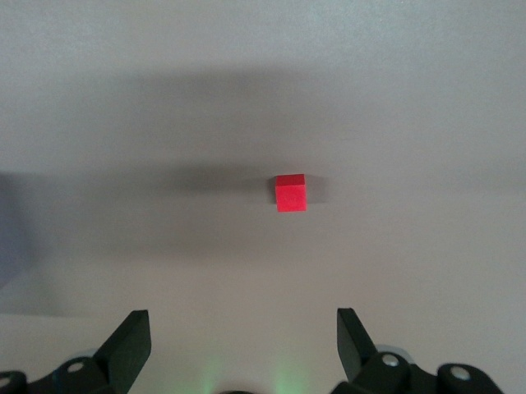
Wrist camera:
(1) How much farther forward along the tool axis is the red cube at (291, 188) than the fingertips? Measure in centimetres.
Solution: 22.0 cm
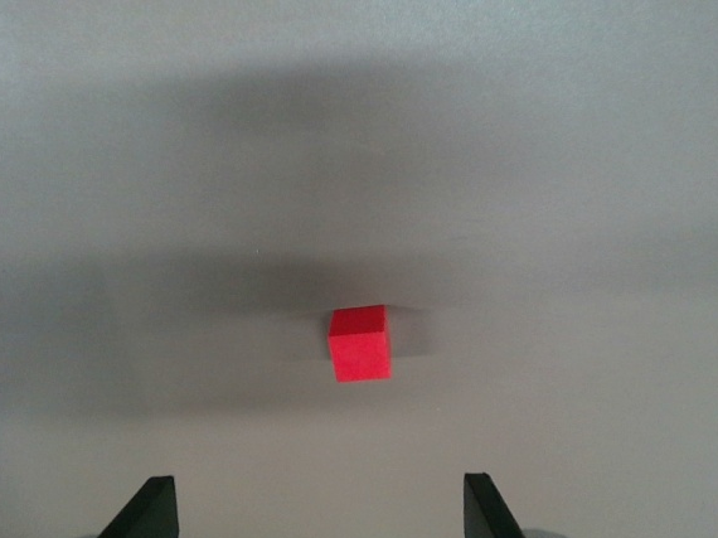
(2) How much farther forward along the tool axis is the red cube at (359, 330) than the fingertips? Measure in centimetres.
Solution: 14.2 cm
